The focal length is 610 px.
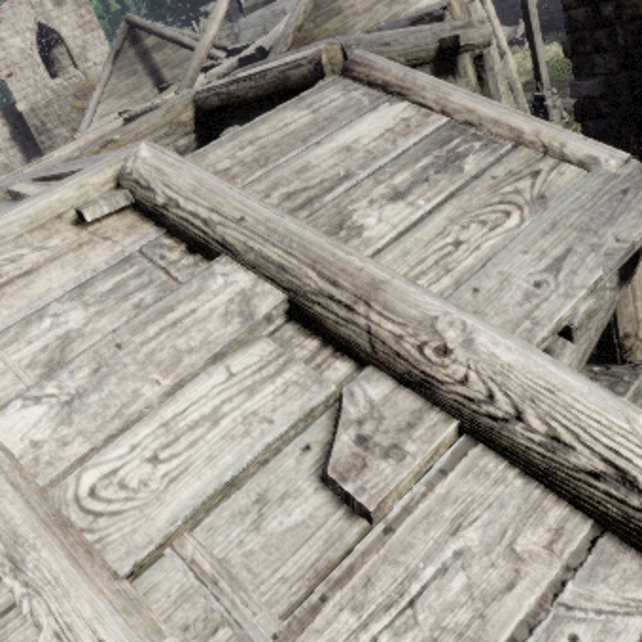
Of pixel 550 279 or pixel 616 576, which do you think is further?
pixel 550 279

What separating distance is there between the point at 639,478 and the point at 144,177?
3307 millimetres

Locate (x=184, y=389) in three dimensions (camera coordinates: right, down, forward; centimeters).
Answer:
(-73, 36, 314)

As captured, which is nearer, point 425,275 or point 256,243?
point 256,243

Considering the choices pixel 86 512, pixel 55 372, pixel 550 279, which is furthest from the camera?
pixel 550 279

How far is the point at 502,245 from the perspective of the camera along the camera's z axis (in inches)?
164

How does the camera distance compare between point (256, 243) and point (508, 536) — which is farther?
point (256, 243)

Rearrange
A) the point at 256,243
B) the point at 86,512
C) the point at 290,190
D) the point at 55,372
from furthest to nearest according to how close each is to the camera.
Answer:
the point at 290,190 → the point at 256,243 → the point at 55,372 → the point at 86,512

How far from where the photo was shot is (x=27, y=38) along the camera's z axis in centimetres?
3012

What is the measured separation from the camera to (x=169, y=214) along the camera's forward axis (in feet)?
13.1

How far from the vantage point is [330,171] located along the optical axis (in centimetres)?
464

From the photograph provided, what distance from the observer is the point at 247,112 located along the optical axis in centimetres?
685

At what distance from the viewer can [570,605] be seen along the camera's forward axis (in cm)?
263

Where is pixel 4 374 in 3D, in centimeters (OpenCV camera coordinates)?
(-181, 30, 323)

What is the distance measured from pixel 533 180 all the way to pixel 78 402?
3512 millimetres

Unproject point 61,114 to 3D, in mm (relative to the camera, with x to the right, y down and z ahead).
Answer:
(-14499, -11558, 31838)

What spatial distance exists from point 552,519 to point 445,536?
0.48 metres

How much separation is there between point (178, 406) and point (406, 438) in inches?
45.2

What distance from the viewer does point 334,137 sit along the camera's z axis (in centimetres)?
495

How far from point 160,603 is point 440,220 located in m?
2.99

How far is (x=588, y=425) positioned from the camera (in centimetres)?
286

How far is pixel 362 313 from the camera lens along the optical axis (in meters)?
3.34

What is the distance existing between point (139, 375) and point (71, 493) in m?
0.71
